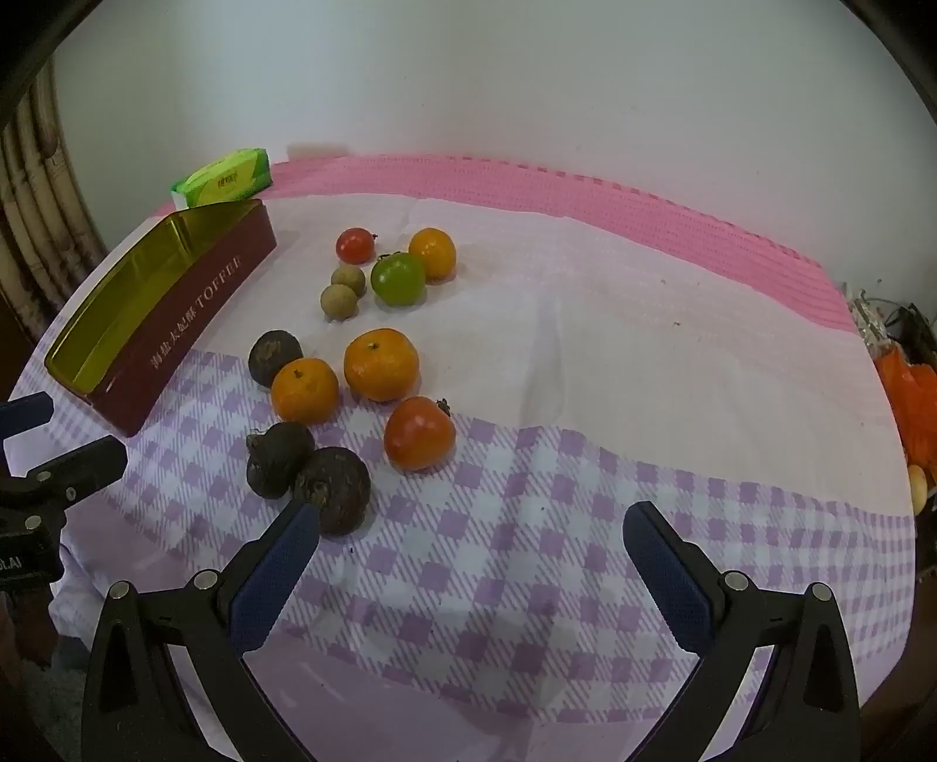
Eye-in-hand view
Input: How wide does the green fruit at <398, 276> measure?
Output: 0.036 meters
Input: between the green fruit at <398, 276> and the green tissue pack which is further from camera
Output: The green tissue pack
